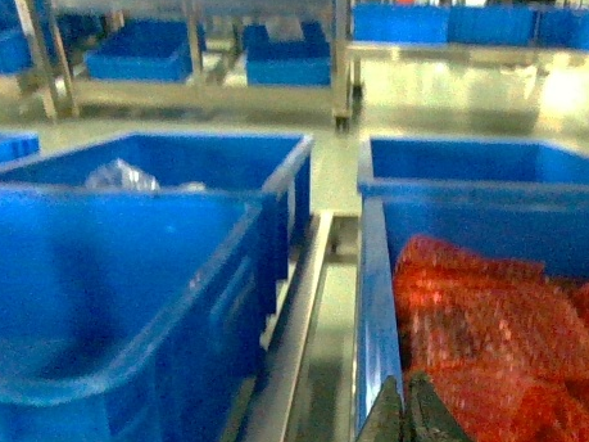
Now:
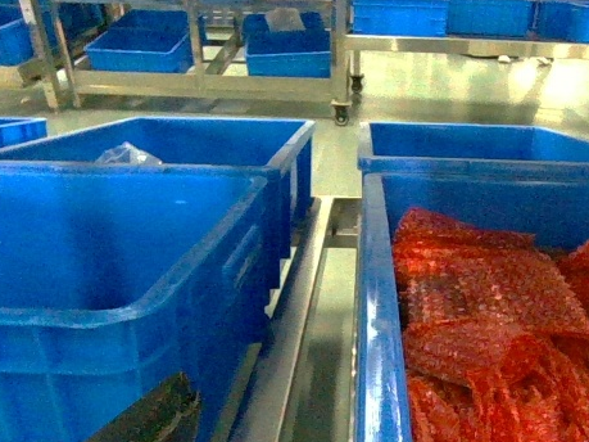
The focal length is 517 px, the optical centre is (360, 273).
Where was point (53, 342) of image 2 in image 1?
[12, 417]
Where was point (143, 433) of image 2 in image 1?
on the gripper
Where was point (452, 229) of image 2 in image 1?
[457, 258]
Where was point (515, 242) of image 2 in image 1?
[524, 272]
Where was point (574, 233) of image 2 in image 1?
[586, 260]
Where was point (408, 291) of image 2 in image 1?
[411, 328]
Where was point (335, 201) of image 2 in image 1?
[335, 217]
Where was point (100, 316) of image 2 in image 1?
[66, 389]
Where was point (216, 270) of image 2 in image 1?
[203, 315]
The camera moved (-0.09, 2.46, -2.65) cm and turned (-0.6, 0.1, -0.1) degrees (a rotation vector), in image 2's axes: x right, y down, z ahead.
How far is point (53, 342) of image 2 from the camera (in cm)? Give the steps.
In image 1: (12, 417)
Lens distortion: small
Without the rotation = (12, 417) rotated by (0.6, -0.1, 0.1) degrees = (11, 411)
Shift in y = 411 − 342 = 69 px
Pixels from centre = 411 − 273 = 138 px
Depth = (focal length × move down − pixels from centre × move ahead) / shift = (517 × 2.46 − 138 × (-2.65)) / 69 = (1271.82 − (-365.7)) / 69 = 1637.52 / 69 = 23.7 cm
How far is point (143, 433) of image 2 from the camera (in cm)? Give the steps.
In image 1: it moves with the camera, so can't triangulate
Depth by eye ≈ 8.1 cm
